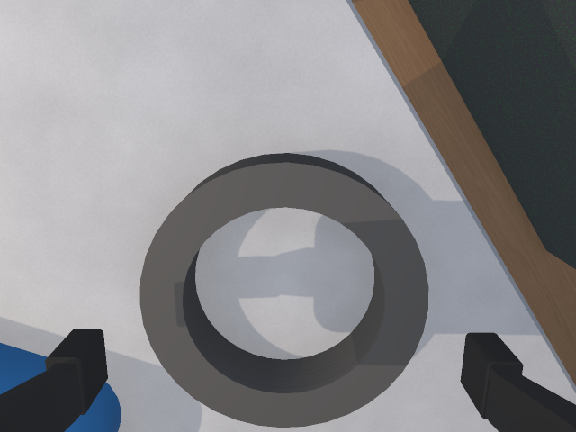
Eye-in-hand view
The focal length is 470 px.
Input: Relative to the TCP, is the spot at (x=193, y=247) off to the right?
Output: No
Input: Is the spot at (x=268, y=112) on the gripper's line, within 1.1 inches?
Output: No
Input: Left/right offset of the roll of tape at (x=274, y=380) with respect to the end effector (inches)? Number only. Use signs: + is right.
Output: -0.2
Input: Need to align with the spot at (x=267, y=111): what's my horizontal and vertical correction (inches)? Number only. Positive means right and up.
Output: [-0.3, 2.8]
